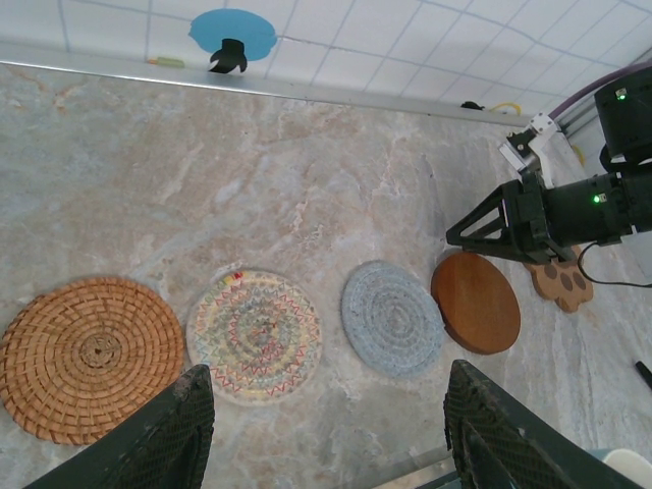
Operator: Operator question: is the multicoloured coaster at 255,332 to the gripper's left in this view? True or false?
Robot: true
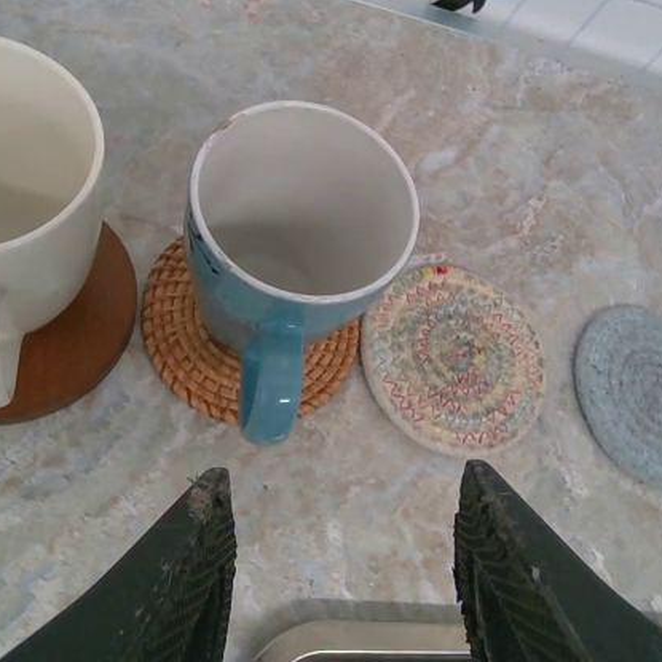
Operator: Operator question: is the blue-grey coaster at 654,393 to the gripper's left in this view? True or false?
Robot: false
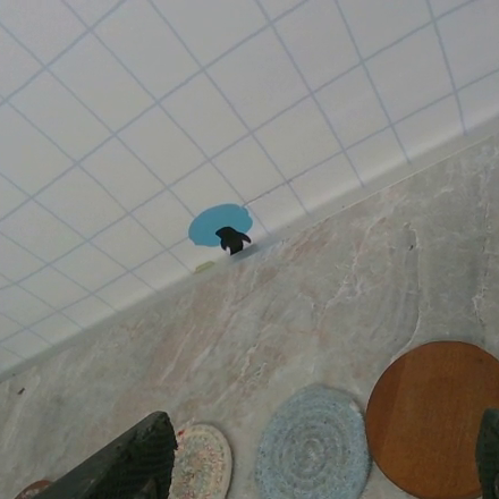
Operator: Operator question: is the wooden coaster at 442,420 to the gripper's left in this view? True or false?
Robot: false
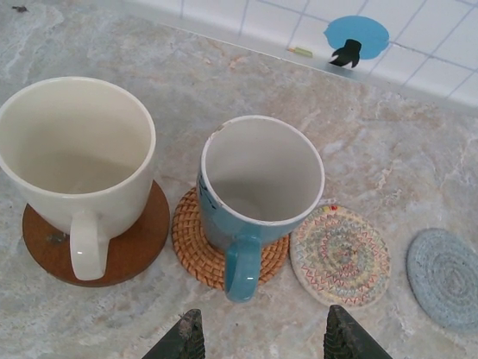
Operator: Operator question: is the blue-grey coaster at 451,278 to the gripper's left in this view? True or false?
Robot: false
